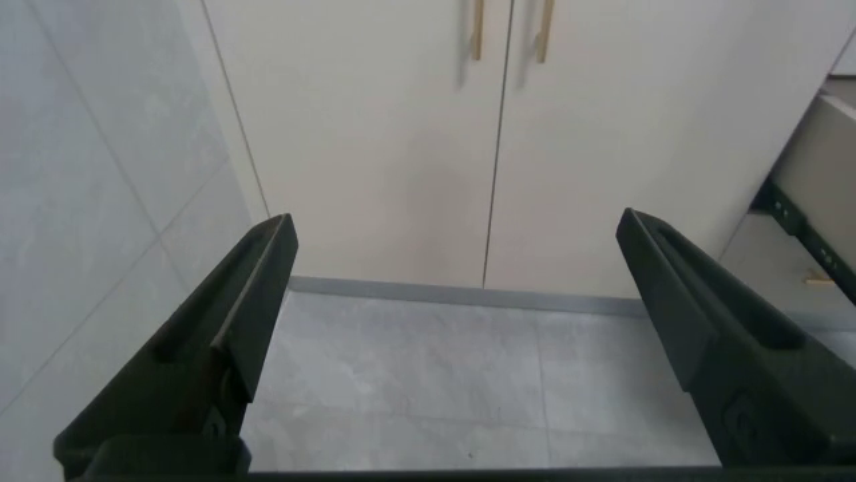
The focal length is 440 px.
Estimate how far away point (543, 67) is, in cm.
60.3
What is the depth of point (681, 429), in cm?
81.5
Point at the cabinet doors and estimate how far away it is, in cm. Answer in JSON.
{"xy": [400, 134], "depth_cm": 69.1}
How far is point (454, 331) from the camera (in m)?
0.967
